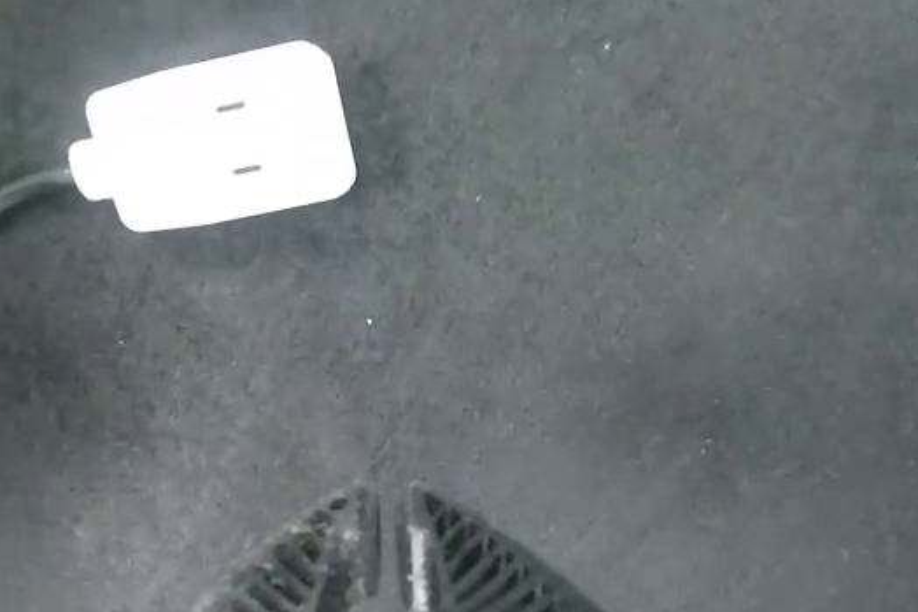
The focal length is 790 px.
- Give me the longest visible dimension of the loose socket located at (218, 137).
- 56 mm
